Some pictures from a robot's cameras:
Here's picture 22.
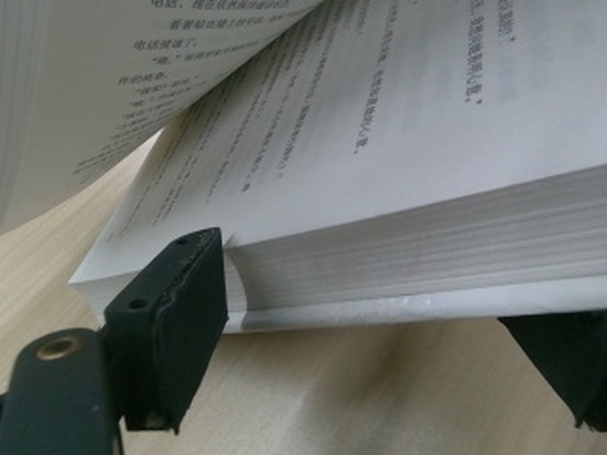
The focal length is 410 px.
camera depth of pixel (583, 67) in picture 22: 68 mm
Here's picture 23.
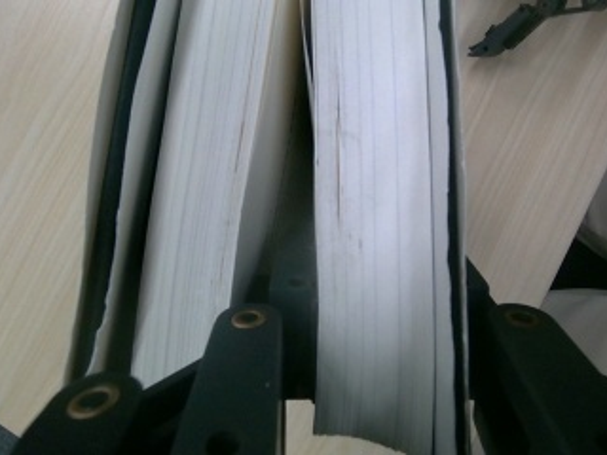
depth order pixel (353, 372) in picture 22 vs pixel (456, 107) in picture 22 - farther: Pixel (353, 372) in picture 22
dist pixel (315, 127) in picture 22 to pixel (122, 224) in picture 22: 110 mm
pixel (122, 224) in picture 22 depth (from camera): 176 mm
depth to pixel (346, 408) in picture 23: 77 mm
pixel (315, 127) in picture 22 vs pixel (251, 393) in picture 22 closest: Pixel (315, 127) in picture 22
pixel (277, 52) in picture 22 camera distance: 166 mm
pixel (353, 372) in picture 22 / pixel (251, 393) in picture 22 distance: 38 mm
